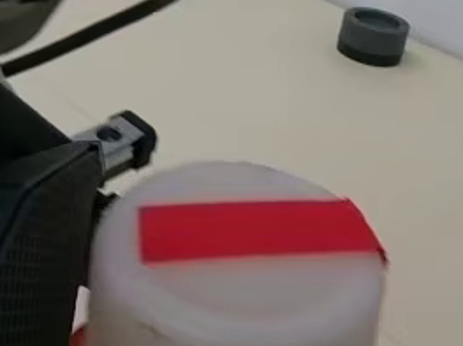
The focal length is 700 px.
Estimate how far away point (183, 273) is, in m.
0.092
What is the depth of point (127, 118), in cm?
17.2
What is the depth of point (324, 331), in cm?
8.9
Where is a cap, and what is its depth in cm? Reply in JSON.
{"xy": [233, 317], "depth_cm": 8.7}
